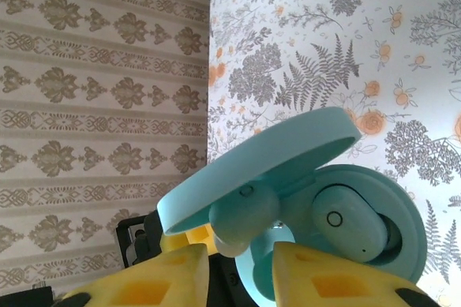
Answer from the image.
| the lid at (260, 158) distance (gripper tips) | 4.2 centimeters. |
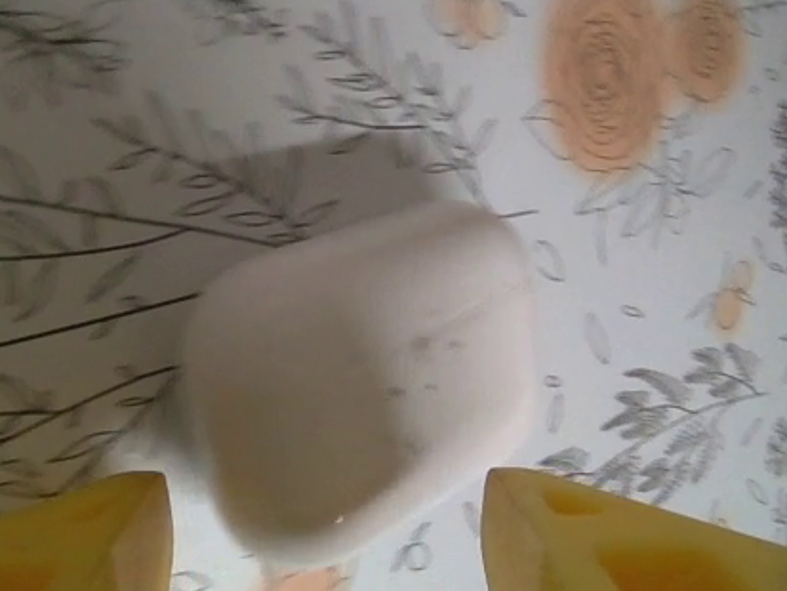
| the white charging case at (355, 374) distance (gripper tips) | 1.6 centimeters. |
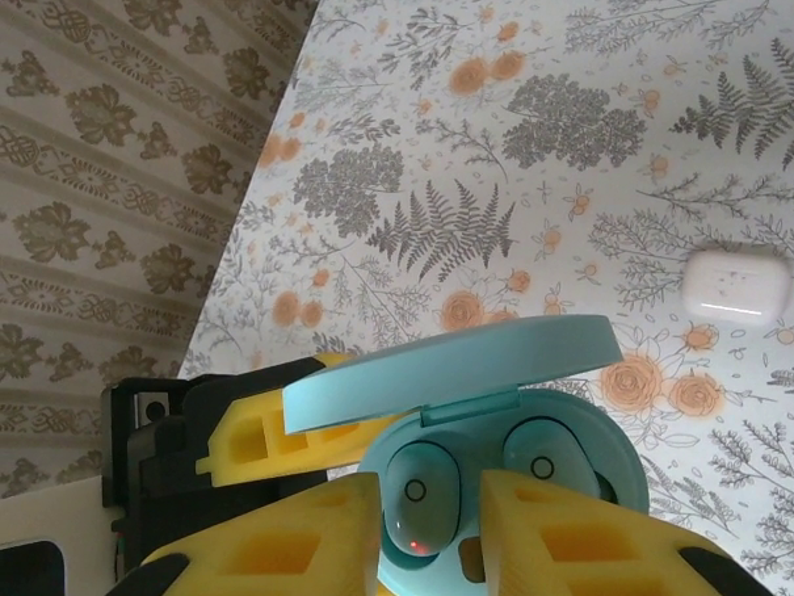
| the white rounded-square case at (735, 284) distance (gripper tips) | 30.3 centimeters. |
